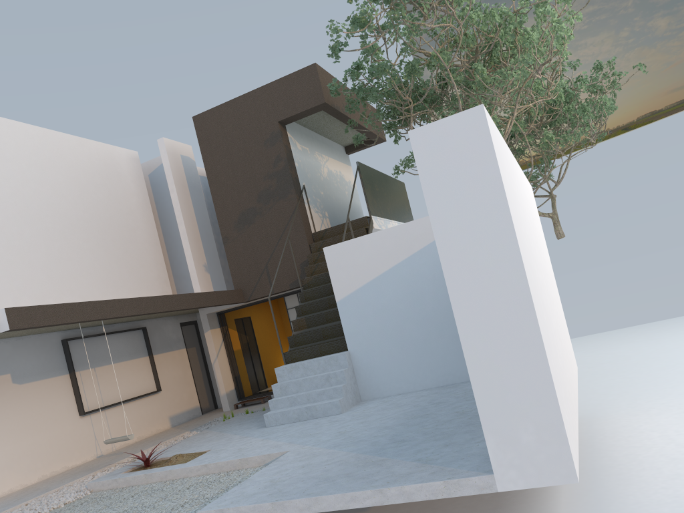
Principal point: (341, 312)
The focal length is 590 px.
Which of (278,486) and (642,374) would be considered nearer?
(278,486)

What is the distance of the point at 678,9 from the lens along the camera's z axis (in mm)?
16978

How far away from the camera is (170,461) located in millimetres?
7162

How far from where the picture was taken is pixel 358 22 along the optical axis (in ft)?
23.3

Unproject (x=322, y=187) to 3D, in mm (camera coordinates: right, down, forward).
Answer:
(-405, -2569, 12130)

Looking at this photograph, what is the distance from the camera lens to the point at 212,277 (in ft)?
41.4

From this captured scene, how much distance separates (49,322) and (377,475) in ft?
16.0

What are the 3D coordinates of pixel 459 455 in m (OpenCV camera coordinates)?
(0.87, 1.06, 4.34)

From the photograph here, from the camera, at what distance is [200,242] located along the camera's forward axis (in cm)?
1251

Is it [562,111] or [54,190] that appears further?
[562,111]

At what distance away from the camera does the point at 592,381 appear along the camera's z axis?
9557 mm

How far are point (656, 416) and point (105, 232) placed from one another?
9607 mm

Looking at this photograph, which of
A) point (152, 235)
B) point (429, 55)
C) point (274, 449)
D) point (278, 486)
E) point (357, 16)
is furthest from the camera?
point (152, 235)

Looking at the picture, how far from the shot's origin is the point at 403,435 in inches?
216

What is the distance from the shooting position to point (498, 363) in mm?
3661

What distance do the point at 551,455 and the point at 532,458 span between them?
0.37ft

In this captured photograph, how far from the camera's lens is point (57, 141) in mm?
10623

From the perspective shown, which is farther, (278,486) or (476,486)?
(278,486)

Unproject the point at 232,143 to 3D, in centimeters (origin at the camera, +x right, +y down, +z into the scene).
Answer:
(-208, -320, 1123)

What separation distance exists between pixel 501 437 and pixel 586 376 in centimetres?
714

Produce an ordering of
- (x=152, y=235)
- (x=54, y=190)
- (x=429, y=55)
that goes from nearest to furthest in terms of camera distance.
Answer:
(x=429, y=55) < (x=54, y=190) < (x=152, y=235)

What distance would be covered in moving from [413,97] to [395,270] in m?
3.75

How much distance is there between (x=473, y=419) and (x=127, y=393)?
24.2 feet
